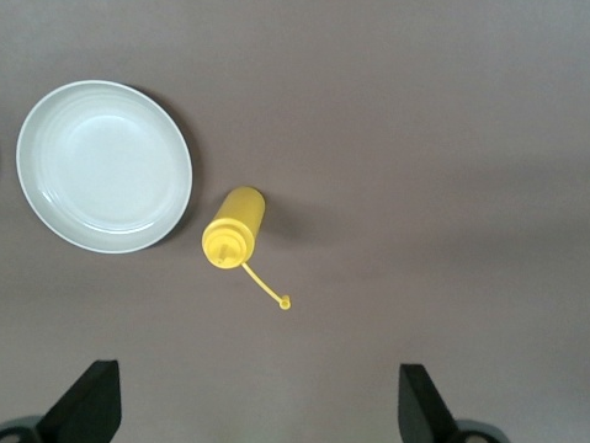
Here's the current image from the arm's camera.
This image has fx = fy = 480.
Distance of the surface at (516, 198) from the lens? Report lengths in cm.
55.4 centimeters.

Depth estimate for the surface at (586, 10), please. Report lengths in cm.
48.8 centimeters.

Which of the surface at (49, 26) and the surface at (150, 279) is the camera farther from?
The surface at (150, 279).

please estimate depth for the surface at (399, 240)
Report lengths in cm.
57.3 centimeters.

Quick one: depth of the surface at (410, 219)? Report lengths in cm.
56.4 centimeters.

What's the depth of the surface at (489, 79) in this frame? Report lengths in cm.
51.2 centimeters.

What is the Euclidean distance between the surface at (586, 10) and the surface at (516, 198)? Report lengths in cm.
21.2 centimeters.

